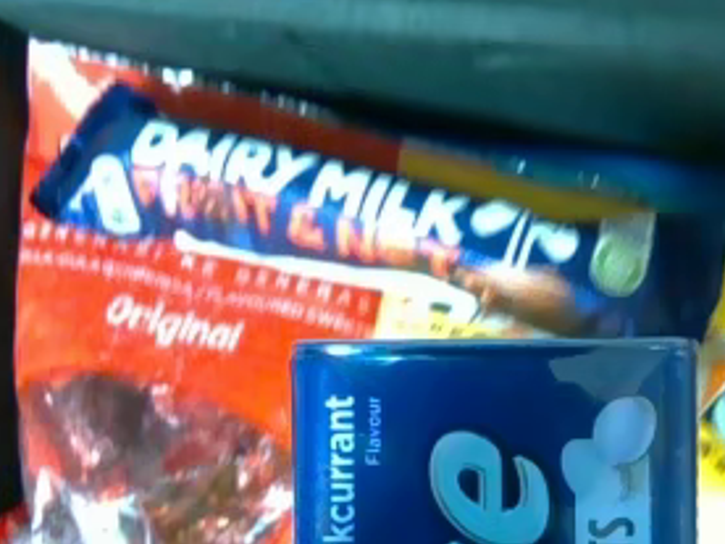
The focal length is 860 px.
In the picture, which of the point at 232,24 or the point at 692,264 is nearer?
the point at 692,264

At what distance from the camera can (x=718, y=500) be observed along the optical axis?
0.149m

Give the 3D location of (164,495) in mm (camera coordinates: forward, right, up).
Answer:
(189, -42, -49)

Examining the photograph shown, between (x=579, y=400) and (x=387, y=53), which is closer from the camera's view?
(x=579, y=400)

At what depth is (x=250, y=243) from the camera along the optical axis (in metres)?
0.188

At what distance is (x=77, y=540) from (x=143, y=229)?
7.0cm

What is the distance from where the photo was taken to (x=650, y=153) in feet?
0.585

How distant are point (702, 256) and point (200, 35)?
0.371 feet

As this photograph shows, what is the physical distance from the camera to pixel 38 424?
20.1 centimetres

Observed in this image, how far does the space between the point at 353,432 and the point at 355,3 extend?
0.389 feet

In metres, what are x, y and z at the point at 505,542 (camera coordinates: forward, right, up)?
(0.072, 0.012, -0.024)

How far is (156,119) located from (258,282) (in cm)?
4.4

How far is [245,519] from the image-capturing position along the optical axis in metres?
0.184

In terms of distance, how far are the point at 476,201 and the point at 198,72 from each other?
0.244 feet

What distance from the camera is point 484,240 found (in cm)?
16.9

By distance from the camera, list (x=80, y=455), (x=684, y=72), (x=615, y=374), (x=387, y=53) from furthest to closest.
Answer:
(x=80, y=455)
(x=387, y=53)
(x=684, y=72)
(x=615, y=374)

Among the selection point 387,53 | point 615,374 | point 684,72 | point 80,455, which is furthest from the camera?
point 80,455

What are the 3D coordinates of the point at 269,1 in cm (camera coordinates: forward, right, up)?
(18.1, -1.8, 5.4)

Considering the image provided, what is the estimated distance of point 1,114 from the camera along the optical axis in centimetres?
21.6

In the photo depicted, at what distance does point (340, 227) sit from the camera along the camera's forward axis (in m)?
0.180

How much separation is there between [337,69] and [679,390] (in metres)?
0.130

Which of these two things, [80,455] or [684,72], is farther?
[80,455]

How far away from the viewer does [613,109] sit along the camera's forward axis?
0.549 ft
